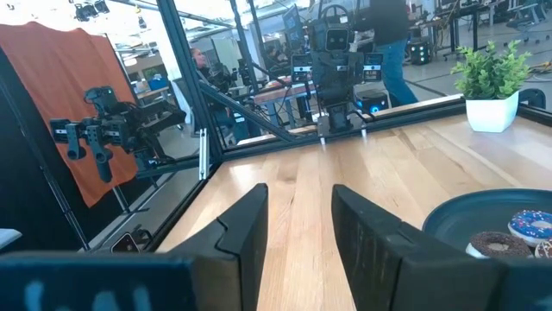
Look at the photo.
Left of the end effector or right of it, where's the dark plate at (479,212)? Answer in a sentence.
To reach the dark plate at (479,212), the hand has to go right.
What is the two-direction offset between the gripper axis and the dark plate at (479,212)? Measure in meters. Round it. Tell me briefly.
Shift 0.23 meters to the right and 0.12 meters down.
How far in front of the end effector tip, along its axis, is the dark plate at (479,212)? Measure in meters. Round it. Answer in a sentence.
Along the gripper's pointing direction, the dark plate at (479,212) lies ahead of the fingertips by 0.19 meters.
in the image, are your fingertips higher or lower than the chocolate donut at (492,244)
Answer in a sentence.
In the image, the fingertips appear higher than the chocolate donut at (492,244).
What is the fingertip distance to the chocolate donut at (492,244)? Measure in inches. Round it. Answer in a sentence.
Distance from the claw tips to the chocolate donut at (492,244) is estimated at 11 inches.
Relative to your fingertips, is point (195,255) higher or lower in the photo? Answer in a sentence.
In the photo, point (195,255) appears lower than the fingertips.
